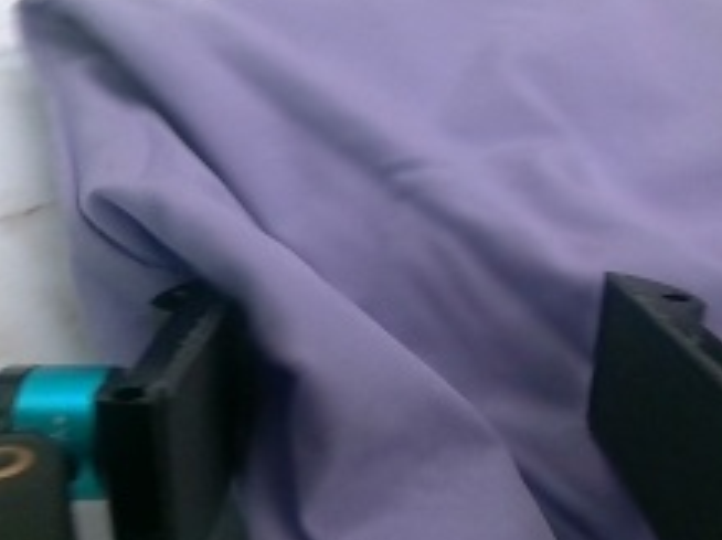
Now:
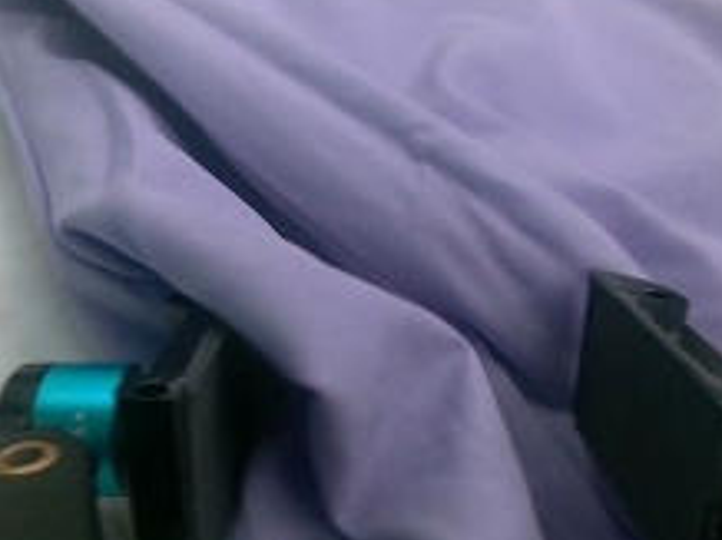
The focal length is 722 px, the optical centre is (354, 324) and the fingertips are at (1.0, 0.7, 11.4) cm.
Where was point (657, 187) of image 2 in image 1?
[718, 168]
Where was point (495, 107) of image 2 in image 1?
[541, 102]
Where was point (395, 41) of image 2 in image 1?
[434, 48]
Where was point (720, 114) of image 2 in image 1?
out of view
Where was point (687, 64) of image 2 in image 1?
out of view
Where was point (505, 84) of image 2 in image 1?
[552, 78]
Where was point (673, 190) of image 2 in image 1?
out of view
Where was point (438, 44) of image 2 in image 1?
[486, 40]
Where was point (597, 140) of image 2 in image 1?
[650, 125]
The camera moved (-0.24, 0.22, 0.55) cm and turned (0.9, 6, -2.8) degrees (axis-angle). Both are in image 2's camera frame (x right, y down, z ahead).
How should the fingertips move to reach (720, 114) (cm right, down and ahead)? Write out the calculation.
In image 1: out of view, so can't triangulate
Depth ≈ 18.1 cm
Right of the camera = (x - centre x) · depth / focal length = (720 - 354) · 18.1 / 722 = 9.2 cm
Down from the camera = (y - centre y) · depth / focal length = (114 - 324) · 18.1 / 722 = -5.3 cm
From the fingertips = (right, down, depth) - fingertips = (9.2, -5.3, 18.1) - (1.0, 0.7, 11.4) = (8.2, -6.0, 6.7) cm
Would closing now pinch that exact spot? no
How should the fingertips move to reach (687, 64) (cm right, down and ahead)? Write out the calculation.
In image 1: out of view, so can't triangulate
Depth ≈ 18.9 cm
Right of the camera = (x - centre x) · depth / focal length = (687 - 354) · 18.9 / 722 = 8.7 cm
Down from the camera = (y - centre y) · depth / focal length = (64 - 324) · 18.9 / 722 = -6.8 cm
From the fingertips = (right, down, depth) - fingertips = (8.7, -6.8, 18.9) - (1.0, 0.7, 11.4) = (7.7, -7.5, 7.5) cm
Would closing now pinch that exact spot? no
